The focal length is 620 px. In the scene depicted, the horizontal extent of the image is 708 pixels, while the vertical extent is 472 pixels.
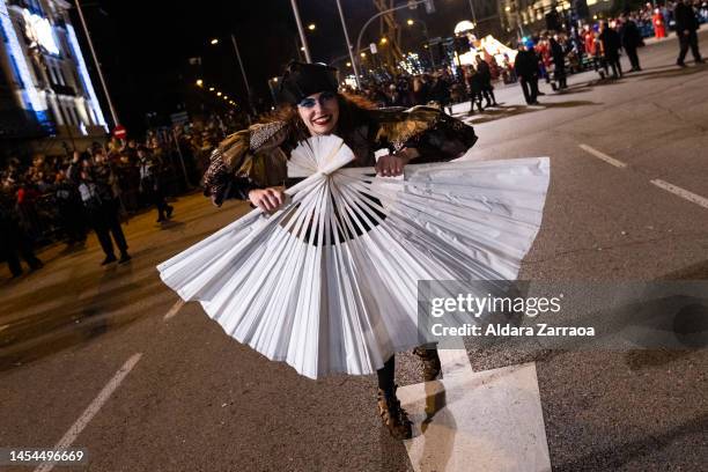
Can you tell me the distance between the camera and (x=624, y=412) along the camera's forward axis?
10.5 ft

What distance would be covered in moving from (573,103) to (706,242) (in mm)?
14019

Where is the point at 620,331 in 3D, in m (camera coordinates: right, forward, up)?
(1.73, 4.02, -0.62)

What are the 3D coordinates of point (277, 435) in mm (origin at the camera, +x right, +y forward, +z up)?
(-488, 3918, -1266)

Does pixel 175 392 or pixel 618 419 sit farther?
pixel 175 392

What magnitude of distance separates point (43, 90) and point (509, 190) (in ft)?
161

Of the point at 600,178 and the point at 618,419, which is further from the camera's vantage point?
the point at 600,178

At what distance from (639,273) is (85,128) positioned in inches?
2206

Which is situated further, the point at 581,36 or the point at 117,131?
the point at 581,36

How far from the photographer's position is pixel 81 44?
6769cm

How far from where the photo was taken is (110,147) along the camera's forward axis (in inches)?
974

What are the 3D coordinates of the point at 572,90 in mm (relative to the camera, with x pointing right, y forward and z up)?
(7880, 22312, 5246)

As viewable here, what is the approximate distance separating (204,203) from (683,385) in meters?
18.7

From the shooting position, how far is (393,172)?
312 centimetres

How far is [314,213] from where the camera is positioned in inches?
126

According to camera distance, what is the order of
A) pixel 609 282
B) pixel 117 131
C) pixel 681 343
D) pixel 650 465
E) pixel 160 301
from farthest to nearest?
1. pixel 117 131
2. pixel 160 301
3. pixel 609 282
4. pixel 681 343
5. pixel 650 465

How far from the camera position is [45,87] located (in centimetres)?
4628

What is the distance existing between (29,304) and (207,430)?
7.70m

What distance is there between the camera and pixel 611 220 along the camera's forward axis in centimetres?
659

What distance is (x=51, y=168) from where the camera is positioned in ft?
75.6

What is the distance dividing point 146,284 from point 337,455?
7178 mm

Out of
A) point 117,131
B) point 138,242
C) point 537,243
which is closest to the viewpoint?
point 537,243

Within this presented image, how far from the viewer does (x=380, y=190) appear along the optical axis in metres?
3.22
